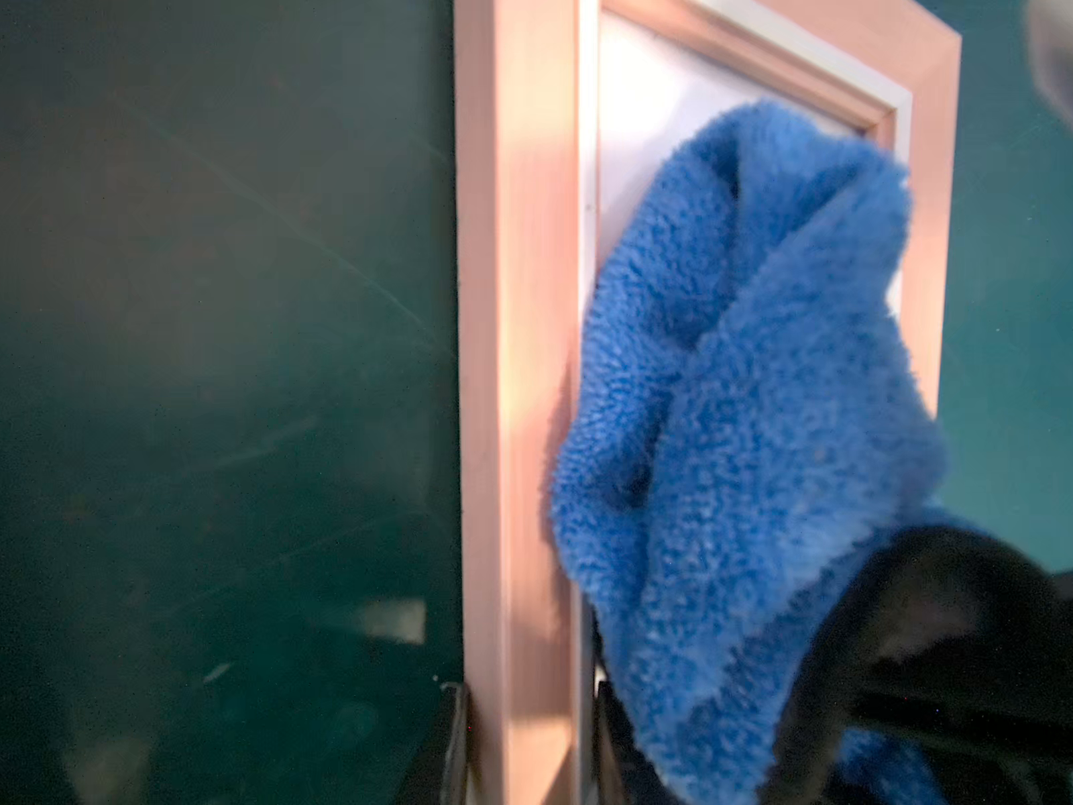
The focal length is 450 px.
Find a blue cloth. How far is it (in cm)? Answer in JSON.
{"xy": [725, 549], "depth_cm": 6.3}
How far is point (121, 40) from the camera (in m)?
0.067
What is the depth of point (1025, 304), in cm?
19.4
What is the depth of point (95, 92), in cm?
6.6
